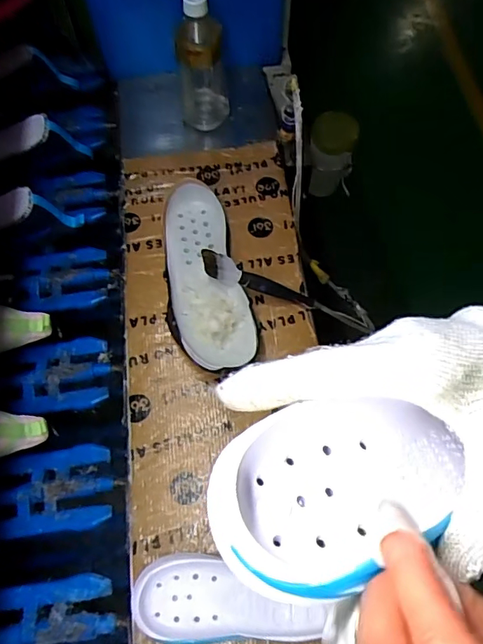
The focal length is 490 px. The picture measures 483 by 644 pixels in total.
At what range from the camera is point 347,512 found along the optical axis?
21.5 cm

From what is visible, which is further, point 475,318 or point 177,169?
point 177,169

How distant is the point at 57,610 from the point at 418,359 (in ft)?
1.667

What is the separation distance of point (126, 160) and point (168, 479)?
0.466 m

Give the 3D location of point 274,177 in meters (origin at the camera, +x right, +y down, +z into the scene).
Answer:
(0.048, -0.210, 0.717)

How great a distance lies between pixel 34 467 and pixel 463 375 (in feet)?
1.776

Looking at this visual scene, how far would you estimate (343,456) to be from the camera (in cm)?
22.9

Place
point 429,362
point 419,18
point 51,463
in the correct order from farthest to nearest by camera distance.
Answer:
point 419,18
point 51,463
point 429,362

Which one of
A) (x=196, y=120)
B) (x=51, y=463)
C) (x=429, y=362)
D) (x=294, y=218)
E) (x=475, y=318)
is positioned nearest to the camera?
(x=429, y=362)

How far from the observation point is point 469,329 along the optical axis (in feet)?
0.728

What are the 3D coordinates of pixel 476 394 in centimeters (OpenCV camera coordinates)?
(9.8, 3.0, 20.6)

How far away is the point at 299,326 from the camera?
62.0 cm

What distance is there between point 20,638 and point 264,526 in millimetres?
467

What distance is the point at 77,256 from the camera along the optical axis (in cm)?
71.4

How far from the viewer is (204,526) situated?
0.522 meters

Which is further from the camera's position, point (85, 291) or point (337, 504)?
point (85, 291)

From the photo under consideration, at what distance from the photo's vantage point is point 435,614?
0.151 m

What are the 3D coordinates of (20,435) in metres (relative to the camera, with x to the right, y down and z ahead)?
(-0.245, 0.126, 0.549)

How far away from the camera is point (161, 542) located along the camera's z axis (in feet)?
1.697

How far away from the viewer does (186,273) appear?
24.82 inches

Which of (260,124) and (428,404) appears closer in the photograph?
(428,404)

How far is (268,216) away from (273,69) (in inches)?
12.66
